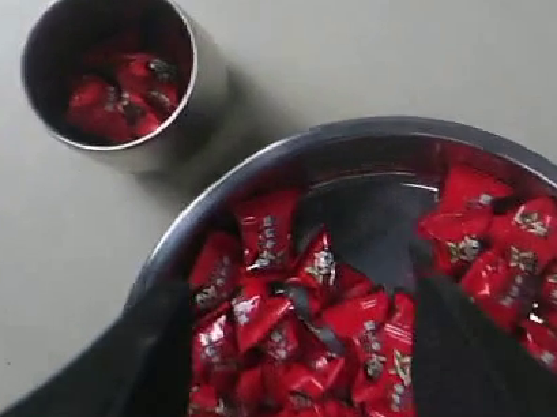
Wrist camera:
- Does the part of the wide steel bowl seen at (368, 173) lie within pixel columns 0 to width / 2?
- No.
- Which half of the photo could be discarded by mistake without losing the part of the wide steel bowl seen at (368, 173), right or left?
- Left.
